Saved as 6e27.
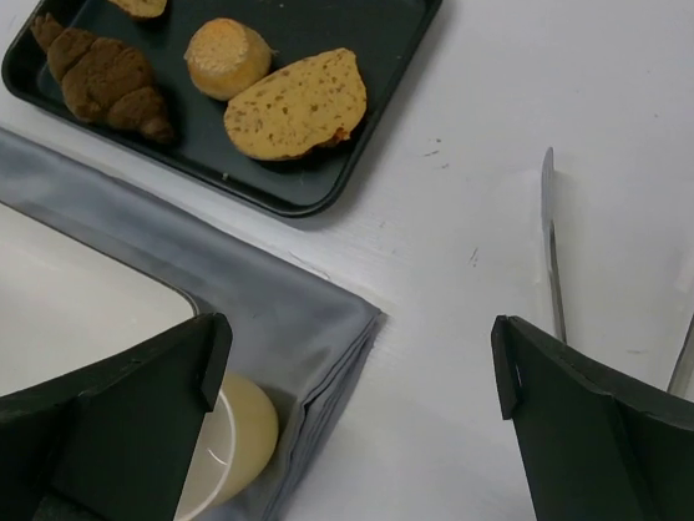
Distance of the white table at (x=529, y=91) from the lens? around 36.3 cm
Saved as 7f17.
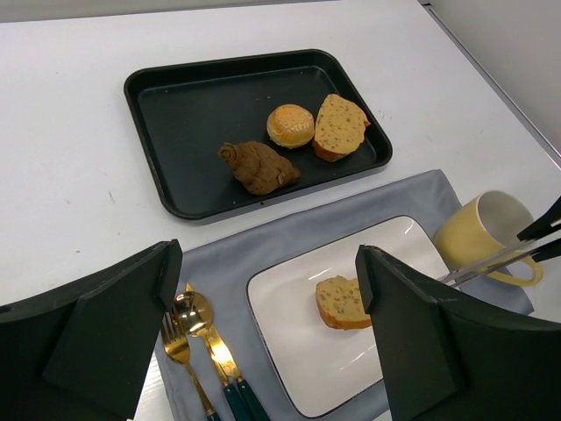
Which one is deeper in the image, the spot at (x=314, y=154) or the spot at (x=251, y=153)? the spot at (x=314, y=154)
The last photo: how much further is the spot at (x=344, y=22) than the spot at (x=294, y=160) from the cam around 18.6 cm
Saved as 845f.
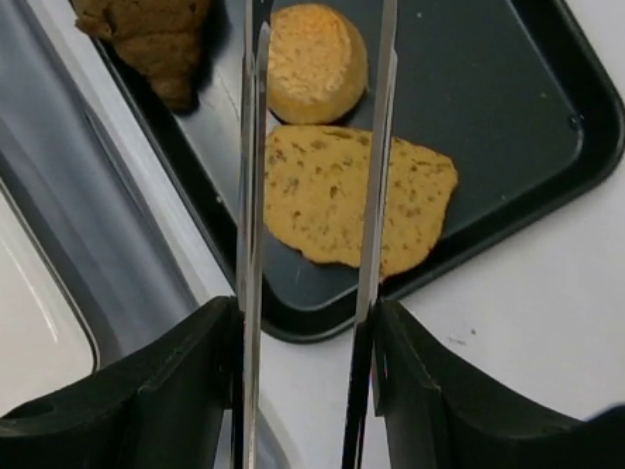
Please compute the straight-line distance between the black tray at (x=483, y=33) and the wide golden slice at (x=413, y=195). around 11.2 cm
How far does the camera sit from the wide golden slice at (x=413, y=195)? around 30.5 cm
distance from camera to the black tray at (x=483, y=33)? around 32.9 cm
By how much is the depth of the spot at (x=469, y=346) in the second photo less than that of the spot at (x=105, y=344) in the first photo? 30.4 cm
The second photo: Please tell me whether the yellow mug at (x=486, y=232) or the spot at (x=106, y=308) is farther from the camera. the yellow mug at (x=486, y=232)
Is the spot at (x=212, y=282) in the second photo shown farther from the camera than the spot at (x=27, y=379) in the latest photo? yes
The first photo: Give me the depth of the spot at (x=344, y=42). around 40.9 cm
